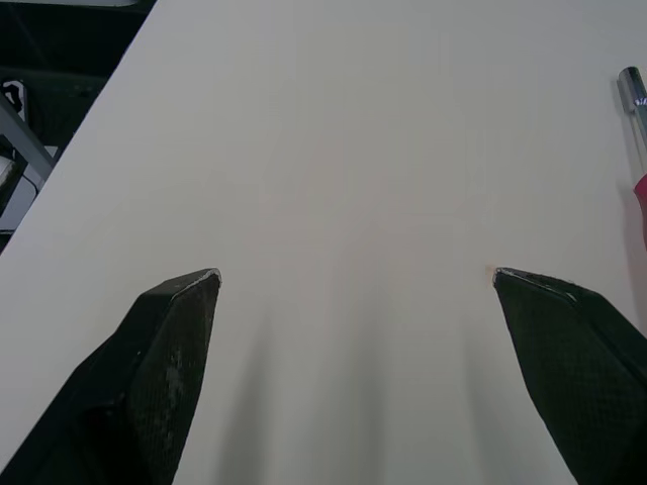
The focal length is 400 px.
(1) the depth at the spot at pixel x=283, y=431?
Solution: 5.4 in.
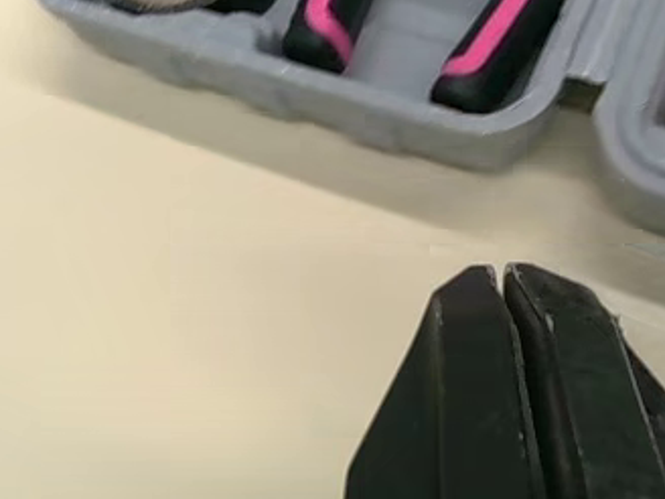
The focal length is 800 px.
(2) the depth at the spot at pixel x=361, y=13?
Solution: 6.4 in.
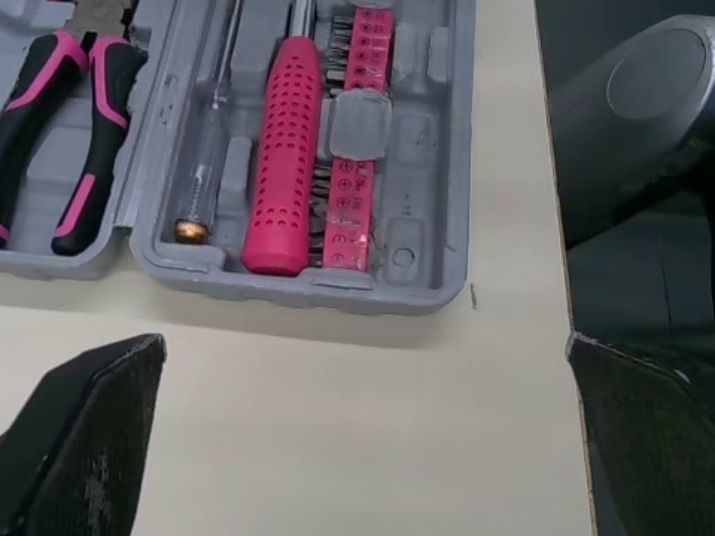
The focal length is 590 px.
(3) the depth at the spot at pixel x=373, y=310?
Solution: 8.3 in.
